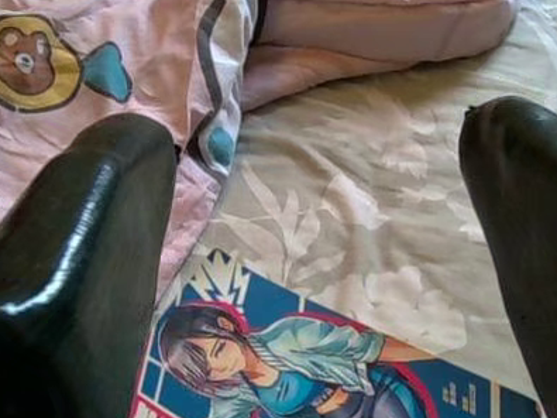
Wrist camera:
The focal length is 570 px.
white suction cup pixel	Not in the image.
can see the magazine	Yes.
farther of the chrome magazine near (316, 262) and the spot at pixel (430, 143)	Not visible.
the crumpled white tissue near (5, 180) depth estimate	No crumpled white tissue in this image.
